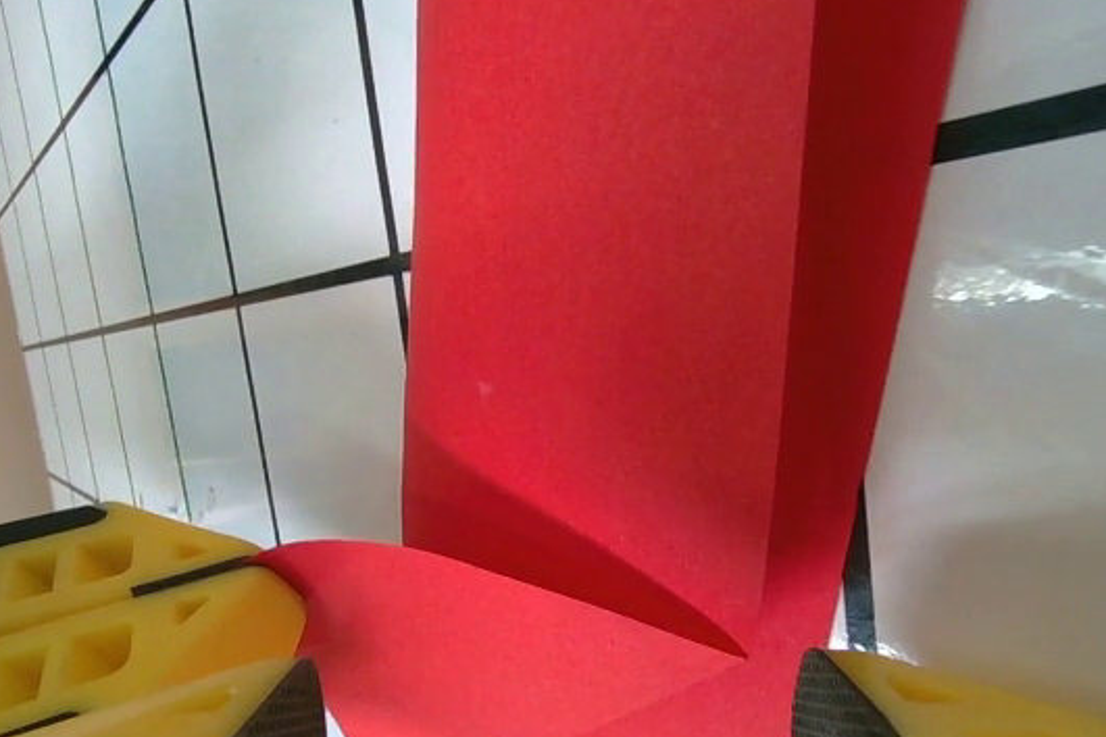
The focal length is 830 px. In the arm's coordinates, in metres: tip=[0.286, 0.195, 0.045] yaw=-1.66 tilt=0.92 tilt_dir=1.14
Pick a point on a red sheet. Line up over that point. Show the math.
Red sheet: at (677, 103)
Spot straight below the gripper: (728, 619)
Offset right in the image ≈ -0.006 m
Offset up in the image ≈ 0.068 m
Image right, in the arm's axes = (cos(yaw), sin(yaw)) = (cos(-1.66), sin(-1.66)) = (-0.089, -0.996)
Image up, in the arm's axes = (-sin(yaw), cos(yaw)) = (0.996, -0.089)
Move = offset right · image right + offset up · image up = -0.006 · (-0.089, -0.996) + 0.068 · (0.996, -0.089) = (0.068, 0.000) m
Goal = tip + move = (0.286, 0.195) + (0.068, 0.000) = (0.354, 0.195) m
Distance to move = √(0.068² + 0.000²) = 0.068 m
Lined up already (within 0.02 m)? 0.068 ≥ 0.02, so no
